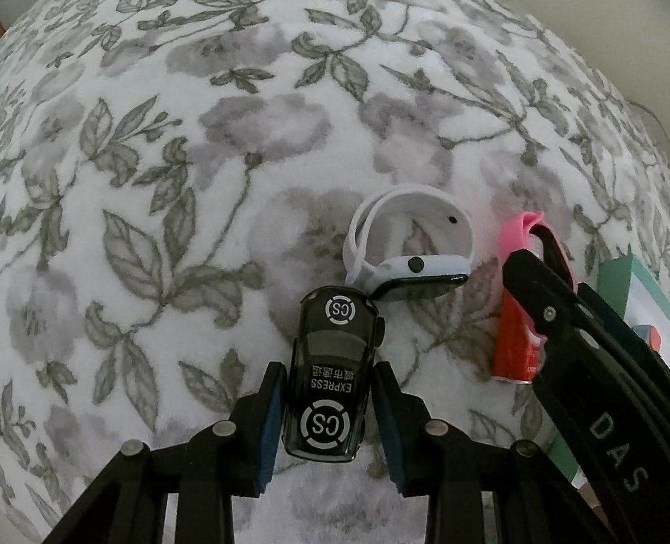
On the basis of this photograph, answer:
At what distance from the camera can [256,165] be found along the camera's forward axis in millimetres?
140

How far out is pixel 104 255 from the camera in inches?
4.88

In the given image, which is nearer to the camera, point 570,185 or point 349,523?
point 349,523

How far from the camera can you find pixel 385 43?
0.540ft

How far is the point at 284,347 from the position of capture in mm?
128

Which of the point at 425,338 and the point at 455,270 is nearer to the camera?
the point at 455,270

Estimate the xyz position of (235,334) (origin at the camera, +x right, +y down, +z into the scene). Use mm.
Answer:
(-43, 27, 127)

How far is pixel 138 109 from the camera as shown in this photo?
139 mm

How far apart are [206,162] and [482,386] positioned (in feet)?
0.583

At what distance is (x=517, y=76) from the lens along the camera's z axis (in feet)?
0.585

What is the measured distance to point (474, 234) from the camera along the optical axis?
148 mm

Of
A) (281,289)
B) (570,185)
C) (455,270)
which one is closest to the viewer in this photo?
(455,270)

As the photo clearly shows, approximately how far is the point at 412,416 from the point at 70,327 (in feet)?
0.542

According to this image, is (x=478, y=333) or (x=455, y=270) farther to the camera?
(x=478, y=333)

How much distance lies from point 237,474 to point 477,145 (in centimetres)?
19.1

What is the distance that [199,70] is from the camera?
5.79 inches

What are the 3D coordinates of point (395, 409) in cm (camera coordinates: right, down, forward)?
(1.9, 4.1, 8.6)

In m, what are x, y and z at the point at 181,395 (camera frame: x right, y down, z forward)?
(-0.069, 0.055, 0.119)

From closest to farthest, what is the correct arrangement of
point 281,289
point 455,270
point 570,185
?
point 455,270, point 281,289, point 570,185

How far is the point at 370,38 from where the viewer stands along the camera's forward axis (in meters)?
0.164

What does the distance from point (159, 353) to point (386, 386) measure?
10.0 cm

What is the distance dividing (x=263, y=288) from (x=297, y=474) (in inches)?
3.45

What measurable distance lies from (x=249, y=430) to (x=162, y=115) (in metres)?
0.166
